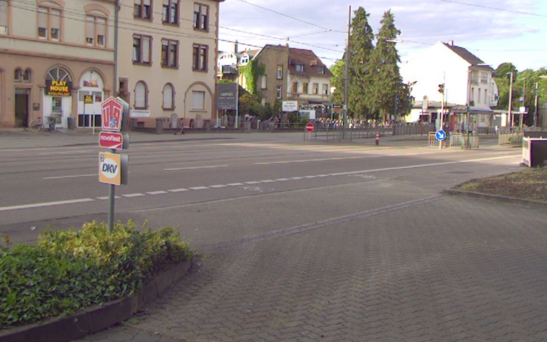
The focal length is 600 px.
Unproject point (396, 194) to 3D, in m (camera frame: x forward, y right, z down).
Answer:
(13.83, 2.65, 0.48)

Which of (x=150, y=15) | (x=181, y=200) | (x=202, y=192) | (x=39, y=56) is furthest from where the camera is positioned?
(x=150, y=15)

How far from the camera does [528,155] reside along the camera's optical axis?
2494cm

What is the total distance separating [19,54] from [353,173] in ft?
86.9

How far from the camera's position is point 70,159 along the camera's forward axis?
61.1 ft

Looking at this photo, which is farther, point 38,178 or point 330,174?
point 330,174

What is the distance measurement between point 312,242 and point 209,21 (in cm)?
4641

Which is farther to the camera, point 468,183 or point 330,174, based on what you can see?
point 330,174

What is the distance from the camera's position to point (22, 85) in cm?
3708

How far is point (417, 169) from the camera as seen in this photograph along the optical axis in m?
20.4

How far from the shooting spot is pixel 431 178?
17.7m

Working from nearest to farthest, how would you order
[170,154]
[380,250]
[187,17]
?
[380,250], [170,154], [187,17]

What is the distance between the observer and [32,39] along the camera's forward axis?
37.1 meters

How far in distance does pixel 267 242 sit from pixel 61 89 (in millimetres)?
34901

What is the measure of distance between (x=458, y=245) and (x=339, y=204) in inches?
158

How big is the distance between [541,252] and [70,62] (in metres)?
37.2

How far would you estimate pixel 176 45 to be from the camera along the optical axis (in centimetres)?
4885

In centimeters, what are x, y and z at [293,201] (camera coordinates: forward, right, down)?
(1236, 37, 57)

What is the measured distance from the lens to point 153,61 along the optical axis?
46.7 meters

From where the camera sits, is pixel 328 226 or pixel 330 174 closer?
pixel 328 226

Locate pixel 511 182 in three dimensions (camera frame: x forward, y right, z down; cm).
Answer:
(1406, 510, 23)

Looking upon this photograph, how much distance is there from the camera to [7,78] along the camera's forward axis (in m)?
35.8

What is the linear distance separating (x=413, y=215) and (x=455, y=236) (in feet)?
6.24
